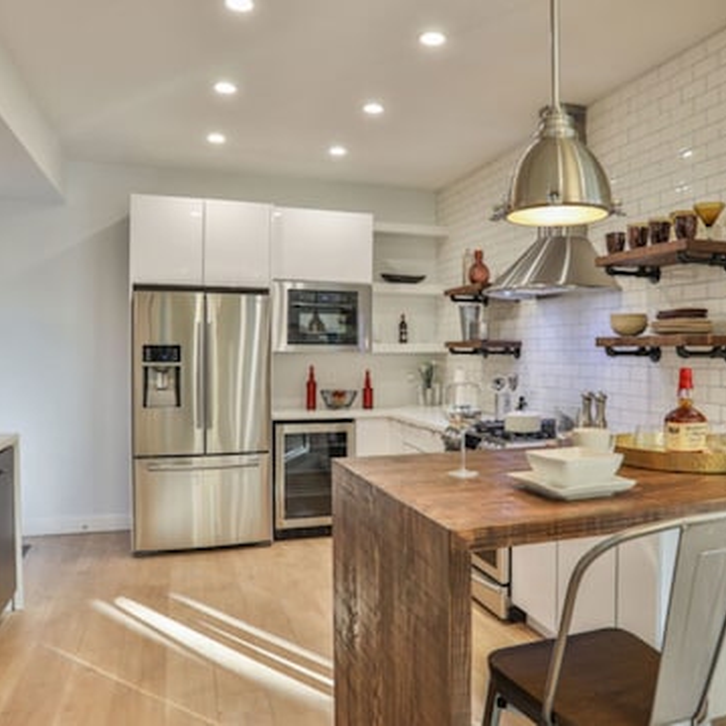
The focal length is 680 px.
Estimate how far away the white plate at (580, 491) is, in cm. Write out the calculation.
Opposite edges: (509, 479), (635, 486)
Real size ≈ 28.9 cm
Size in pixels = √((635 - 509)² + (486 - 479)²) = 126 px
Distance from the camera = focal length · real size / size in pixels = 680 · 28.9 / 126 = 156.0 cm
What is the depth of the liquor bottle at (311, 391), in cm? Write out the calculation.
Opposite edges: (312, 364), (311, 411)
Real size ≈ 38.0 cm
Size in pixels = √((312 - 311)² + (411 - 364)²) = 47 px
Distance from the camera = focal length · real size / size in pixels = 680 · 38.0 / 47 = 549.8 cm
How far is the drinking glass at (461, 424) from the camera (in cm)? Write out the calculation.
Opposite edges: (463, 379), (463, 479)
Real size ≈ 30.2 cm
Size in pixels = 479 - 379 = 100 px
Distance from the camera = focal length · real size / size in pixels = 680 · 30.2 / 100 = 205.4 cm
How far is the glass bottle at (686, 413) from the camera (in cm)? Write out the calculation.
Opposite edges: (686, 366), (686, 451)
Real size ≈ 25.4 cm
Size in pixels = 451 - 366 = 85 px
Distance from the camera = focal length · real size / size in pixels = 680 · 25.4 / 85 = 203.2 cm
